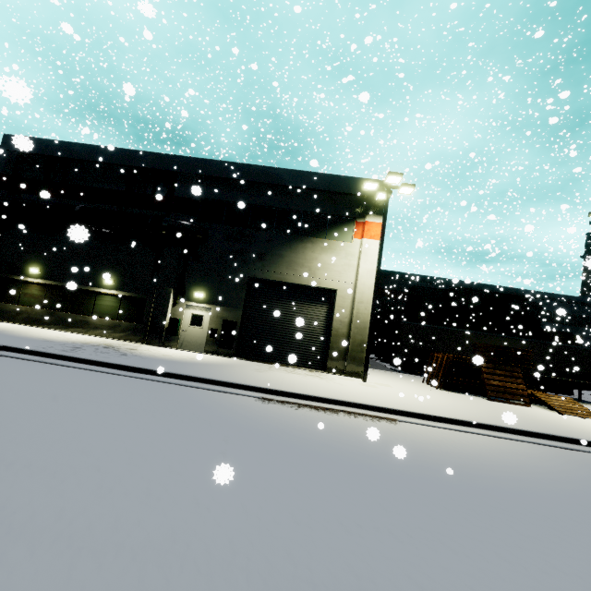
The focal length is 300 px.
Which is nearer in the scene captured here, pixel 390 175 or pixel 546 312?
pixel 390 175

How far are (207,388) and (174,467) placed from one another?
193 inches

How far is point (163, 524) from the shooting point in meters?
3.32

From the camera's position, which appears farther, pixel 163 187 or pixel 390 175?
pixel 163 187

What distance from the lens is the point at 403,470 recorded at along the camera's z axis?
5629 millimetres

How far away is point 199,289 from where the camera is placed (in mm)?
16625

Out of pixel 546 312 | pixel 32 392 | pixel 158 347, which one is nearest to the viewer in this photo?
pixel 32 392

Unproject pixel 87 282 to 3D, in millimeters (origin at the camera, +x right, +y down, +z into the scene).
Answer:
(-11914, -766, 16906)

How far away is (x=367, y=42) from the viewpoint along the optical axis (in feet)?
19.6

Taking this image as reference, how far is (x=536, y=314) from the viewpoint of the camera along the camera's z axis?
29.0 metres

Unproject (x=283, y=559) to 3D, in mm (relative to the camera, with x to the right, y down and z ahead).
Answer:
(-131, 2760, 3094)

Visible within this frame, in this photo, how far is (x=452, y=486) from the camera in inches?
209

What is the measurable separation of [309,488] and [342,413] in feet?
15.3

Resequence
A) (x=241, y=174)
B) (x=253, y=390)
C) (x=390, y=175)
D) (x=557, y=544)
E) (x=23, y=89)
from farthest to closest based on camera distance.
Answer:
(x=241, y=174), (x=390, y=175), (x=253, y=390), (x=557, y=544), (x=23, y=89)

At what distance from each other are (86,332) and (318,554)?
17976 mm

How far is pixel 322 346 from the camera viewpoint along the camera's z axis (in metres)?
16.3

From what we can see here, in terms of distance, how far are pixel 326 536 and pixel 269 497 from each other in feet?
3.11

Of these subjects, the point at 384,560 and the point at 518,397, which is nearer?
the point at 384,560

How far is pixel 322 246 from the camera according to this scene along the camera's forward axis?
16625 mm

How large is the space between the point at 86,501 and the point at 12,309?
19247 mm

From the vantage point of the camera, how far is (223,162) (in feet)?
56.1

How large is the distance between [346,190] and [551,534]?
50.9 ft

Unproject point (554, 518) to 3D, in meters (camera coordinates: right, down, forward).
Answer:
(4.14, 3.56, 4.72)
